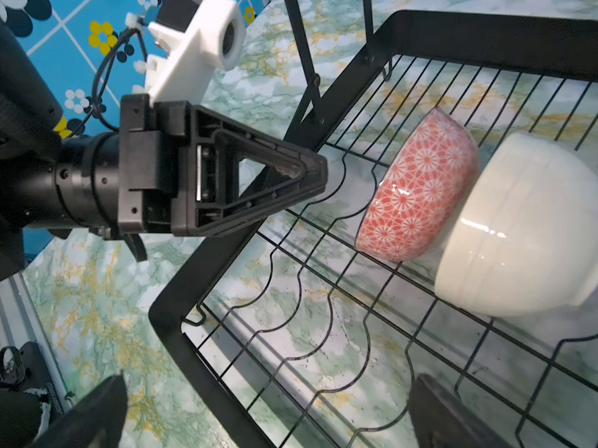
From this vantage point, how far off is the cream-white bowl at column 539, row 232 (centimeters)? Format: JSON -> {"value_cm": 15.1}
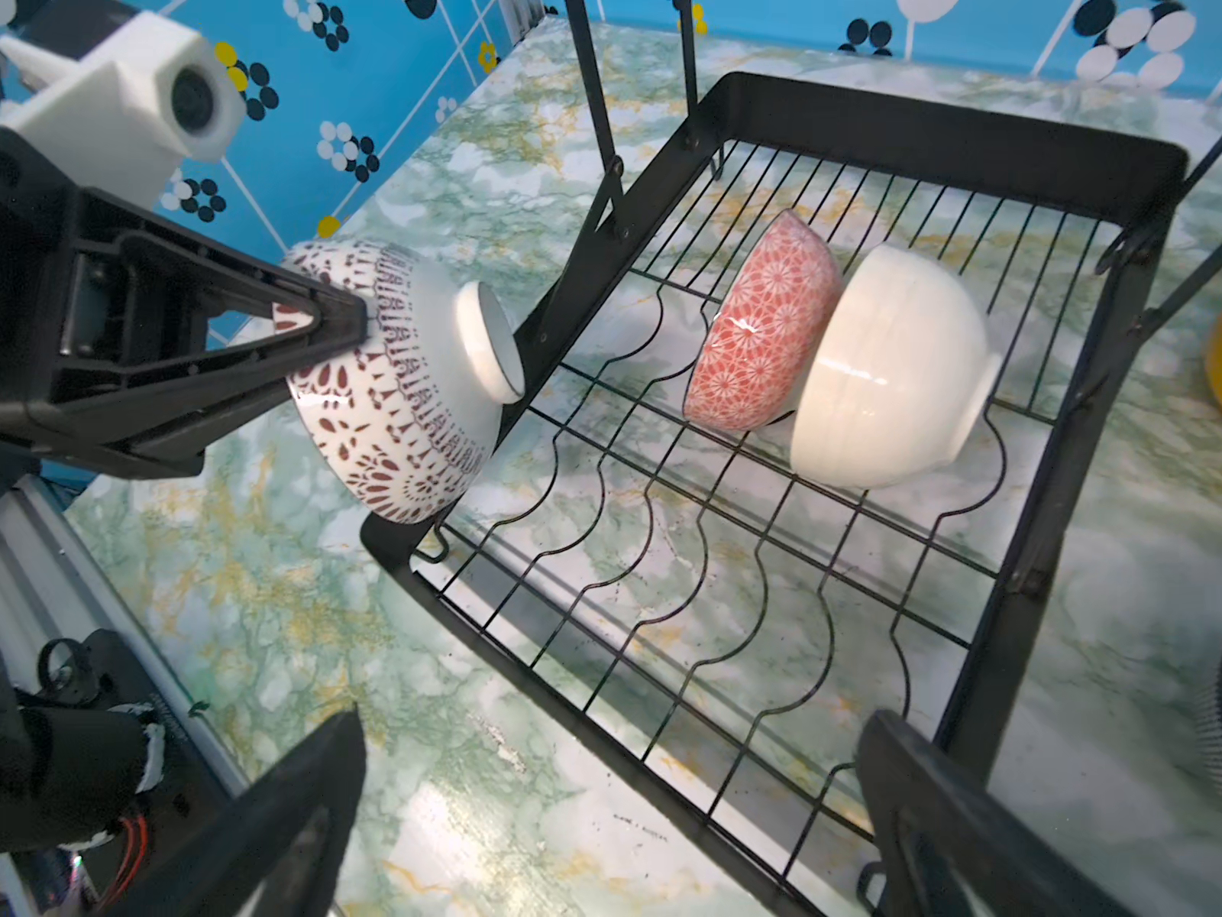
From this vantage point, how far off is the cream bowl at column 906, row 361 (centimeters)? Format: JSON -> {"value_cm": 21.4}
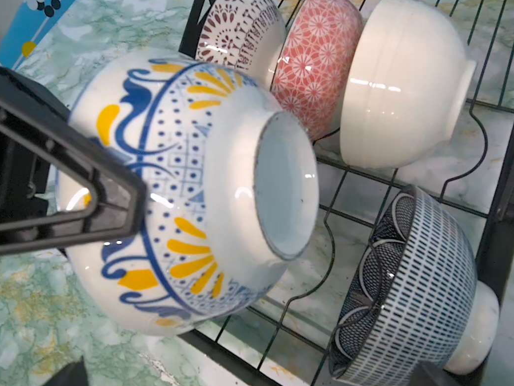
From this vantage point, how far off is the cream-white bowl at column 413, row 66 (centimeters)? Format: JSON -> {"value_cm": 20.3}
